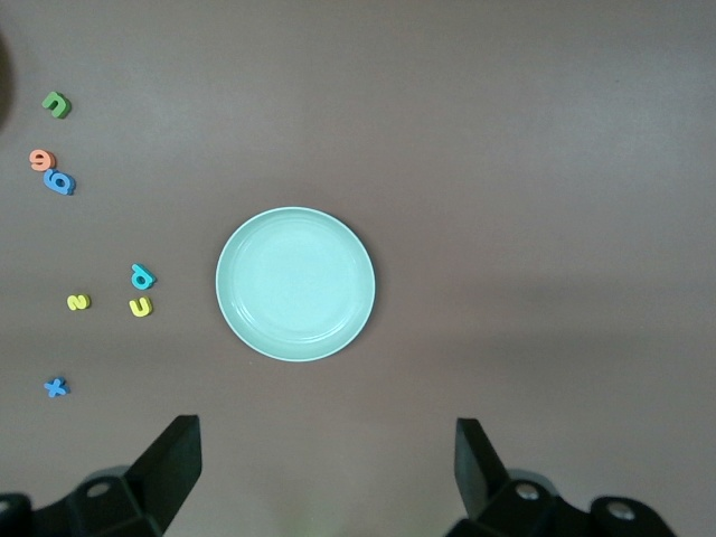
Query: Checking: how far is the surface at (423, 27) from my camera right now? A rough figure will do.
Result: 50 centimetres.
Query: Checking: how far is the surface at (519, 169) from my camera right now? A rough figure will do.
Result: 54 centimetres.
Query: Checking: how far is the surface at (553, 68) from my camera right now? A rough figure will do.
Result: 51 centimetres.
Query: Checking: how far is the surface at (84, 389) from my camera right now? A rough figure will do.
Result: 60 centimetres.
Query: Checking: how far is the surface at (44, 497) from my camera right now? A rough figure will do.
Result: 63 centimetres.
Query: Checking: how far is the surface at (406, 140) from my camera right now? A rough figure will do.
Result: 53 centimetres.
